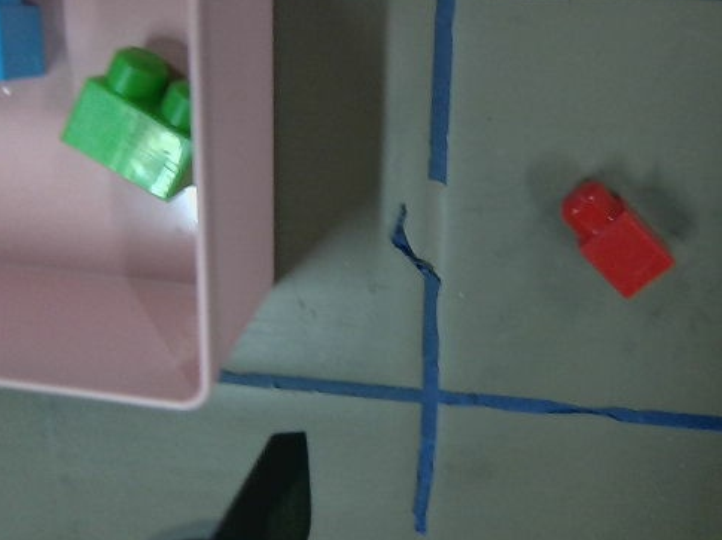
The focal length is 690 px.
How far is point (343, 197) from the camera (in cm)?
37.7
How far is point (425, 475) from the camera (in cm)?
42.5
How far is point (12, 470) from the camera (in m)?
0.459
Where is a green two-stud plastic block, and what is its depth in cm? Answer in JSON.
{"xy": [128, 122], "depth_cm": 33.9}
